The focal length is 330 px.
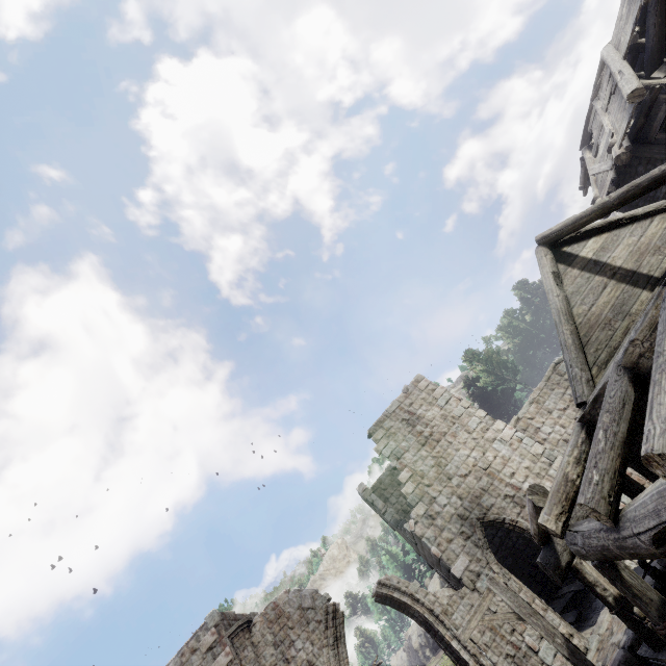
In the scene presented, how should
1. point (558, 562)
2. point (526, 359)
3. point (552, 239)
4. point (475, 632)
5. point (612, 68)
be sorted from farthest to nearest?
1. point (526, 359)
2. point (612, 68)
3. point (475, 632)
4. point (552, 239)
5. point (558, 562)

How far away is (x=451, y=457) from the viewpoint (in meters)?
14.2

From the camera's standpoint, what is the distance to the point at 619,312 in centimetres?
841

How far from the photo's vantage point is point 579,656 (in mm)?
6566

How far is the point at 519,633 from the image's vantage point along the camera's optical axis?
10.3 metres

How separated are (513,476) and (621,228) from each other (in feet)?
31.0

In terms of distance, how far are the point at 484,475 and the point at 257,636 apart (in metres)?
10.3

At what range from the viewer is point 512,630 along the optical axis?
1045 centimetres

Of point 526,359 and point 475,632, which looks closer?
point 475,632

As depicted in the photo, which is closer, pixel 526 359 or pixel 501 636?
pixel 501 636

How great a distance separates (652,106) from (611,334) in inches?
447

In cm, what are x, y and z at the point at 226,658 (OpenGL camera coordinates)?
(-366, -1115, -1141)

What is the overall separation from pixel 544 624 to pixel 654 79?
18.3 m

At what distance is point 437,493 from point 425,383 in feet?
17.0

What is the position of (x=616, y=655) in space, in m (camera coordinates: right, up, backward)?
(7.04, -7.99, -8.27)

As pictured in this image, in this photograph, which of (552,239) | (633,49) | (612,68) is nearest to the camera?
(552,239)

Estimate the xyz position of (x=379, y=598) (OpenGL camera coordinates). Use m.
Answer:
(1.66, -9.54, -11.95)

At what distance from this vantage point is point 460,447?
14.4 m

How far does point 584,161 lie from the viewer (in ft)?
64.7

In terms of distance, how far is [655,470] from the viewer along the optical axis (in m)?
2.85

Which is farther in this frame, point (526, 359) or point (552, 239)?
point (526, 359)

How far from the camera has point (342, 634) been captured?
38.0 ft

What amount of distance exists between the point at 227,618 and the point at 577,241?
59.4ft
